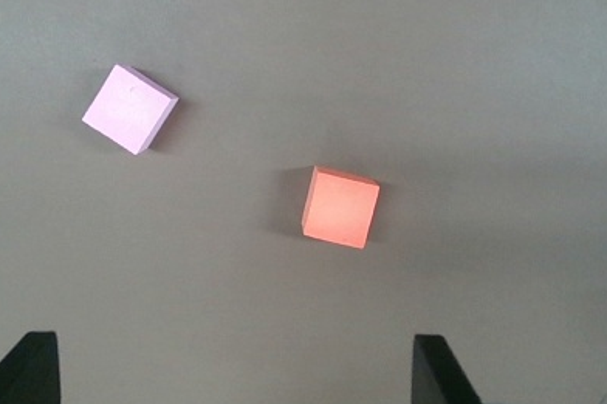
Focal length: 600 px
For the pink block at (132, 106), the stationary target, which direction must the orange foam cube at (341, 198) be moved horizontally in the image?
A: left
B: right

A

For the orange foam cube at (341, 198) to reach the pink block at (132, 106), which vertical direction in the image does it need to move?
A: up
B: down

A

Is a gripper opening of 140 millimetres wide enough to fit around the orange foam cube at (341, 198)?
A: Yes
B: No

A

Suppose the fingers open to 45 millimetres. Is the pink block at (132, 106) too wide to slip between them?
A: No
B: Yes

B

